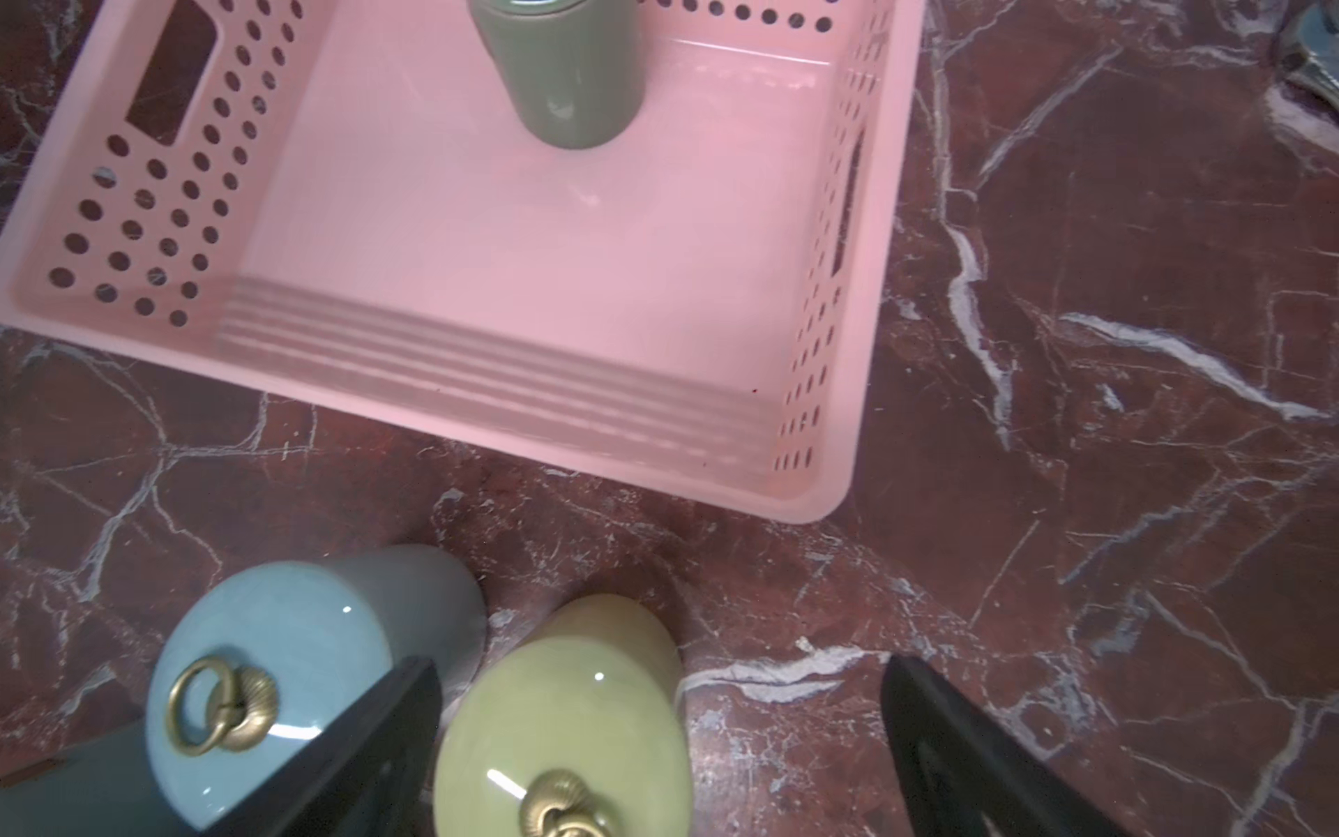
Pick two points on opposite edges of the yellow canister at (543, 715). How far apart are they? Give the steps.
Real size ≈ 7.1 cm
Opposite edges: (455, 715), (681, 715)
Apparent size = 681 − 455 = 226 px
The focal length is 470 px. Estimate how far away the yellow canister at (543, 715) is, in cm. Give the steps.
Distance = focal length × real size ÷ apparent size = 470 × 7.1 ÷ 226 = 14.8 cm
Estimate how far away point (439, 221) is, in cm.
27.0
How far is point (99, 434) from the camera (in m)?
0.262
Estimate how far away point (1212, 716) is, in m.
0.215
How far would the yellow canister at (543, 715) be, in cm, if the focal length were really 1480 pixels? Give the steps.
Distance = focal length × real size ÷ apparent size = 1480 × 7.1 ÷ 226 = 46.5 cm
